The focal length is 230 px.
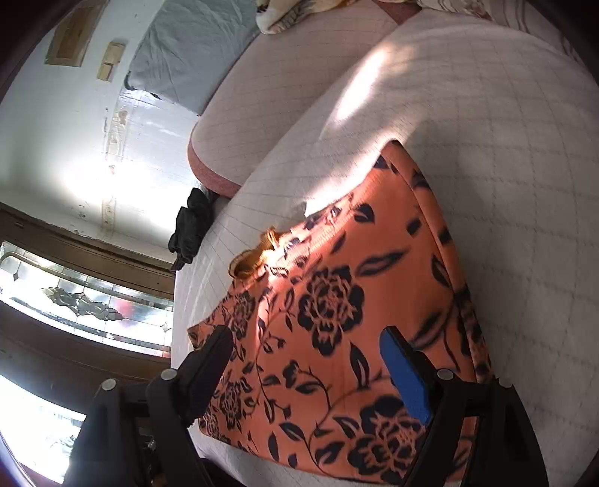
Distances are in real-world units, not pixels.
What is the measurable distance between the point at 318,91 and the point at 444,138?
1.277 ft

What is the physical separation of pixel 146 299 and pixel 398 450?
1.421 meters

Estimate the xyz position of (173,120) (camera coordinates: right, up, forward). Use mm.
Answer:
(-507, 560, 662)

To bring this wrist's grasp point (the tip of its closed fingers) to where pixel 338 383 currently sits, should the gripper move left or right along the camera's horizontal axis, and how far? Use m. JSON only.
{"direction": "right", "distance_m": 0.024}

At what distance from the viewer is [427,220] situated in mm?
133

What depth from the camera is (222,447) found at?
299mm

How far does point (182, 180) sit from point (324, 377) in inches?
42.06

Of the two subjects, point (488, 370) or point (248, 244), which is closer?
point (488, 370)

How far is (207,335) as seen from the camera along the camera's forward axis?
414 millimetres

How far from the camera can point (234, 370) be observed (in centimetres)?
28.7

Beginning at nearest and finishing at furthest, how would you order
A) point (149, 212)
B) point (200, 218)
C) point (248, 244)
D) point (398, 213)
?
point (398, 213), point (248, 244), point (200, 218), point (149, 212)

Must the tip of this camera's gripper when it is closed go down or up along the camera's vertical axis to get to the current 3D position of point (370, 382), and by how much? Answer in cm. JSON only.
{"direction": "down", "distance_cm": 3.9}

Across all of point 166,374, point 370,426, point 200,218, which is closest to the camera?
point 166,374

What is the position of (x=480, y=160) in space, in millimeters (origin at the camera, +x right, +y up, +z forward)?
(140, 83, 130)

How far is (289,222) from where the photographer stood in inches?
12.98

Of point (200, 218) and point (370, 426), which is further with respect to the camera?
point (200, 218)

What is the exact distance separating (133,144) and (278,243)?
0.943 metres

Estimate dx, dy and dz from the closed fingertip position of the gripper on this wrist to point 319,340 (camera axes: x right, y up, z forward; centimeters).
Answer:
(1.2, -2.7, 5.7)

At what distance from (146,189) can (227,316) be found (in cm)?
97.0

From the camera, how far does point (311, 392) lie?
168mm

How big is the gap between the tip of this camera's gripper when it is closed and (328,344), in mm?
57

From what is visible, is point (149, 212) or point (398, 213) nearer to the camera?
point (398, 213)

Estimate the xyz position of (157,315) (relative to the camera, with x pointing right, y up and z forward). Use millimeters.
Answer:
(-857, -297, 1133)

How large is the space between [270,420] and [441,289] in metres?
0.191

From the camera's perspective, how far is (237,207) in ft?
1.836

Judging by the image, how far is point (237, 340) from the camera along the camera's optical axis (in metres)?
0.305

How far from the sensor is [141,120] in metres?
0.615
